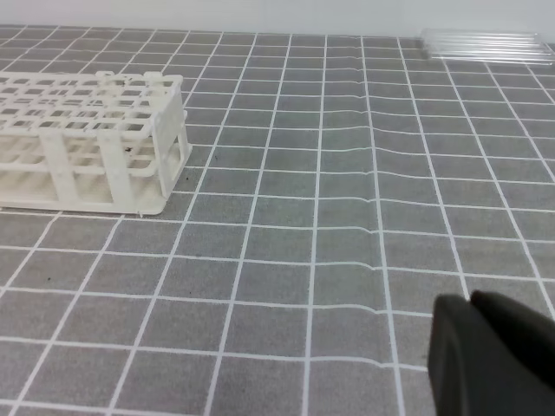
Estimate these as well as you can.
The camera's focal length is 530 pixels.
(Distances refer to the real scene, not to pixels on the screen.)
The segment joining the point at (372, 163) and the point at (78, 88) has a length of 0.243 m.
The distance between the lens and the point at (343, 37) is 0.702 m.
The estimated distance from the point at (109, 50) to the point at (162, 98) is 0.336 m.
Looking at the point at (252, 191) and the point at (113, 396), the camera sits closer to the point at (113, 396).
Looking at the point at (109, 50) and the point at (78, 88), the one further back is the point at (109, 50).
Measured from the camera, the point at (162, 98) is 0.387 m away.
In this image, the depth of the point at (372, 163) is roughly 0.443 m.
